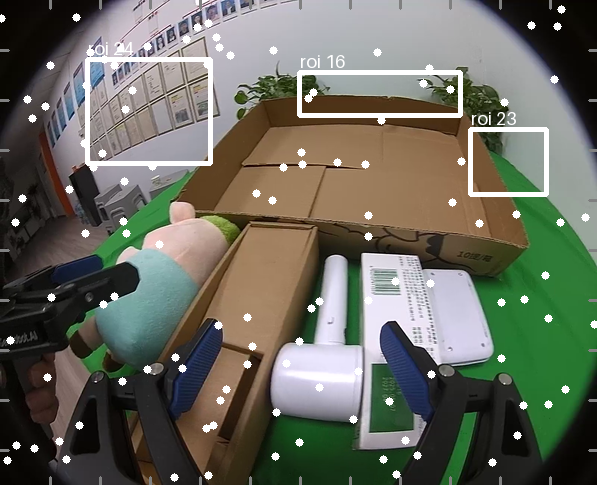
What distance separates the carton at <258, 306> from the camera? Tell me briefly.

Maybe 0.159 meters.

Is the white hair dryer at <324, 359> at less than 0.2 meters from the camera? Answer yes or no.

Yes

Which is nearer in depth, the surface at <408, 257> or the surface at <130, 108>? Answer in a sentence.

The surface at <408, 257> is nearer.

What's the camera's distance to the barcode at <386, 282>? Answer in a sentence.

That's 0.183 meters.

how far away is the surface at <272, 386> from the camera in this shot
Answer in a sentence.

It's 0.123 meters away.

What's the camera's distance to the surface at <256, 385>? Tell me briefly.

Close to 0.117 meters.

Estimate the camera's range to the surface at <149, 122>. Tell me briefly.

Maybe 1.447 meters.

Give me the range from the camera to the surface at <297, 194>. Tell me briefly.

Roughly 0.306 meters.

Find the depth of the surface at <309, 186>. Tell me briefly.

Estimated at 0.318 meters.

